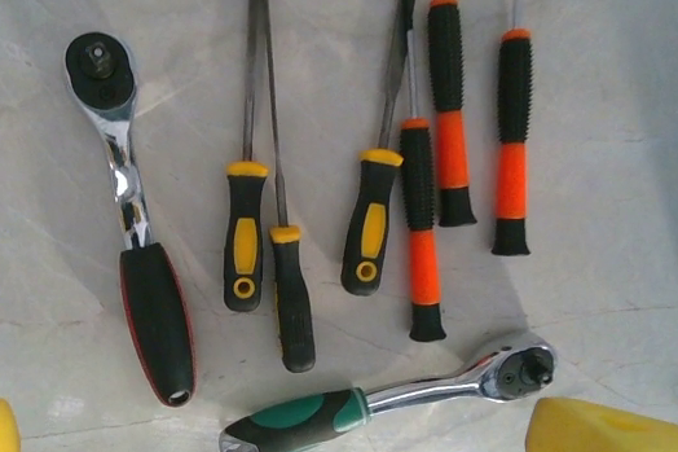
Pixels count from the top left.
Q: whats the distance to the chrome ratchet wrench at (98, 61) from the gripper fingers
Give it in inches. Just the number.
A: 5.8
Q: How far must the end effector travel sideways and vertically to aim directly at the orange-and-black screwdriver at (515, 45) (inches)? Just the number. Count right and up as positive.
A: 4.0, 2.0
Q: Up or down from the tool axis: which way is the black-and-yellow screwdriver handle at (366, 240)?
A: down
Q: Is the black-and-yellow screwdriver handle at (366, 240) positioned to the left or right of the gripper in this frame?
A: right
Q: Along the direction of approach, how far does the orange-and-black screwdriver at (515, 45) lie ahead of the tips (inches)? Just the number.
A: 6.1
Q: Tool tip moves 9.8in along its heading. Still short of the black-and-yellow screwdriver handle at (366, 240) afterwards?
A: No
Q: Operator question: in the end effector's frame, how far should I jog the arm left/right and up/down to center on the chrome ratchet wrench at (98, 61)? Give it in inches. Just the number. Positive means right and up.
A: -2.4, 1.9
